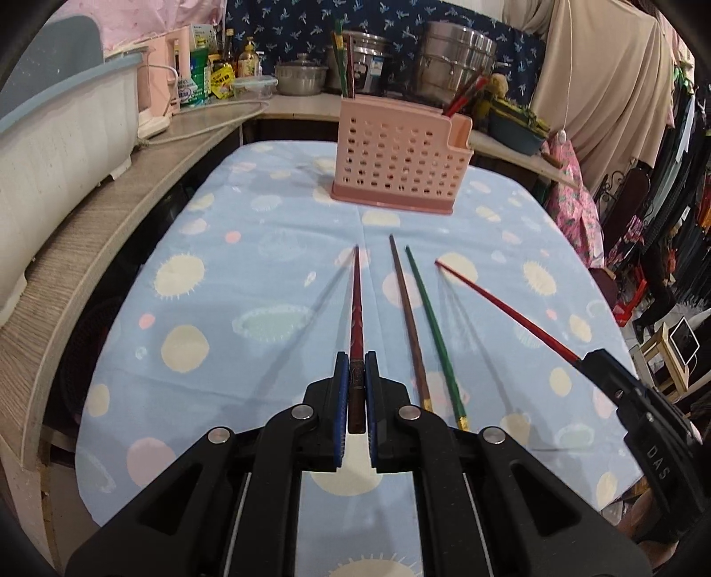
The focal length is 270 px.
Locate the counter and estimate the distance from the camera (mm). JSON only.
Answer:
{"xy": [222, 284], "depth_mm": 251}

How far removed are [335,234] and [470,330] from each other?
0.613ft

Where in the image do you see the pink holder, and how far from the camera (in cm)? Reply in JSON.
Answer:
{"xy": [396, 164], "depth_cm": 33.0}

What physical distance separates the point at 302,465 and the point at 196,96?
3.031ft

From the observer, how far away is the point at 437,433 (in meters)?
0.07

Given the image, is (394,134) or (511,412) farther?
(394,134)

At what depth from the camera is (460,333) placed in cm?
25.0

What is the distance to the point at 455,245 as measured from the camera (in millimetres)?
339

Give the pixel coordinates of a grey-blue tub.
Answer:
(67,133)

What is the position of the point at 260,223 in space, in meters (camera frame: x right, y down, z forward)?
(-0.119, -0.079, 0.318)

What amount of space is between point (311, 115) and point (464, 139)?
0.42m

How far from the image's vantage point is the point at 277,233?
0.31m

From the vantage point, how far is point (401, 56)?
873 mm

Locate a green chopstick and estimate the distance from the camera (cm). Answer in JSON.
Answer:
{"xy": [433, 329], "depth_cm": 24.8}

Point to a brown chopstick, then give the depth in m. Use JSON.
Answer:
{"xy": [407, 311], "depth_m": 0.257}

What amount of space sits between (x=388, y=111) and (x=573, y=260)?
404mm

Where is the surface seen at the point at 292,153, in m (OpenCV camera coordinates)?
(-0.124, -0.261, 0.475)

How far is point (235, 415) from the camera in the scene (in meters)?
0.17

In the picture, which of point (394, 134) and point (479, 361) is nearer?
point (479, 361)

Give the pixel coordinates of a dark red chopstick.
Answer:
[357,311]

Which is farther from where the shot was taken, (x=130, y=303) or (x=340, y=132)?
(x=340, y=132)

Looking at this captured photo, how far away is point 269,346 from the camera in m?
0.22

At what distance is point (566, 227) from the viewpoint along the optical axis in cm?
82.1
